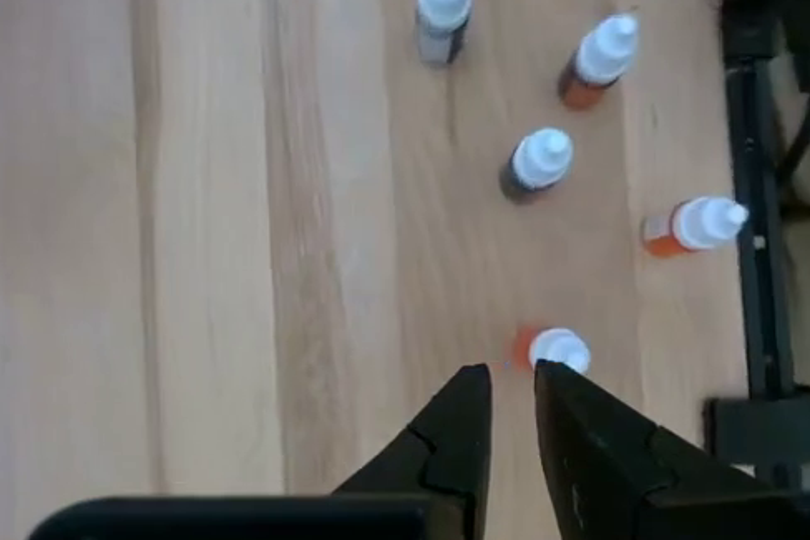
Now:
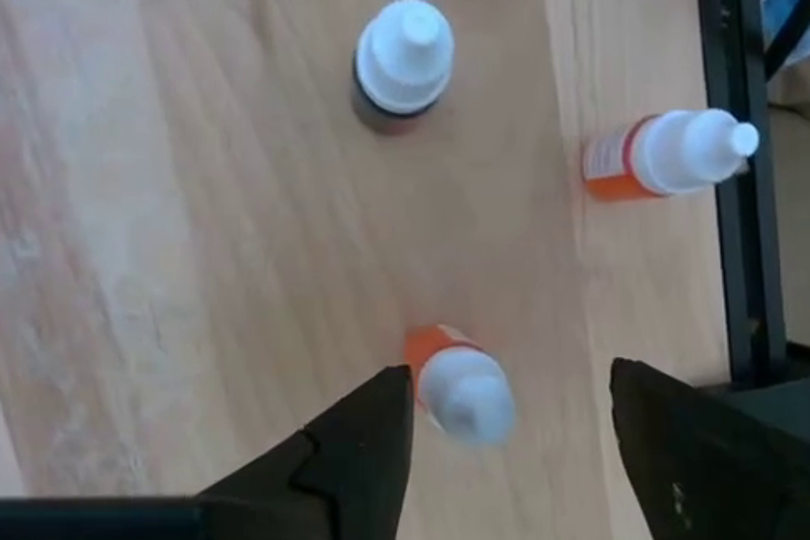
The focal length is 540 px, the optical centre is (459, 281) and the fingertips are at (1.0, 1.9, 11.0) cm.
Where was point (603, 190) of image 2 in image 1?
[656, 248]
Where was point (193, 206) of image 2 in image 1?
[401, 247]
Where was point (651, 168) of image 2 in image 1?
[684, 231]
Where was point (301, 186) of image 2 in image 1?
[466, 233]
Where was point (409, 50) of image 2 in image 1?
[549, 154]
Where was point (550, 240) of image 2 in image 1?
[618, 279]
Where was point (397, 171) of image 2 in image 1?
[527, 228]
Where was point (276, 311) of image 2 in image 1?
[442, 321]
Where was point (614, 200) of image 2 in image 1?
[664, 255]
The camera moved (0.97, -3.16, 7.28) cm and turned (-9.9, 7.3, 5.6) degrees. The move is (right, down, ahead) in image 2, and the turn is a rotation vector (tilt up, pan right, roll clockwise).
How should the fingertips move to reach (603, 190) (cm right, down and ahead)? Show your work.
Same point in image 1: (656, 248)
Lens distortion: small
Corrected for the turn = (656, 248) rotated by (9.9, -7.3, -5.6) degrees = (577, 140)
Disparity in y = 140 - 190 = -50 px
Pixels from centre = 140 - 281 = -141 px
Depth = (focal length * move down - pixels from centre * move ahead) / disparity = (540 * (-3.16) - (-141) * 7.28) / (-50) = (-1706.4 - (-1026.48)) / (-50) = -679.92 / (-50) = 13.6 cm
Right of the camera = (x - centre x) * depth / focal length = (603 - 459) * 13.6 / 540 = 3.6 cm
Down from the camera = (y - centre y) * depth / focal length = (190 - 281) * 13.6 / 540 = -2.3 cm
Offset = (right, down, depth) - fingertips = (3.6, -2.3, 13.6) - (1.0, 1.9, 11.0) = (2.6, -4.2, 2.6) cm
Between the fingers? no
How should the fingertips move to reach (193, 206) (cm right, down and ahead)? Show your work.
Same point in image 1: (401, 247)
Lens distortion: small
Corrected for the turn = (401, 247) rotated by (9.9, -7.3, -5.6) degrees = (320, 159)
Disparity in x = 320 - 193 = 127 px
Pixels from centre = 320 - 459 = -139 px
Depth = (focal length * move right - pixels from centre * move ahead) / disparity = (540 * 0.97 - (-139) * 7.28) / 127 = (523.8 - (-1011.92)) / 127 = 1535.72 / 127 = 12.1 cm
Right of the camera = (x - centre x) * depth / focal length = (193 - 459) * 12.1 / 540 = -6.0 cm
Down from the camera = (y - centre y) * depth / focal length = (206 - 281) * 12.1 / 540 = -1.7 cm
Offset = (right, down, depth) - fingertips = (-6.0, -1.7, 12.1) - (1.0, 1.9, 11.0) = (-7.0, -3.6, 1.1) cm
Between the fingers? no
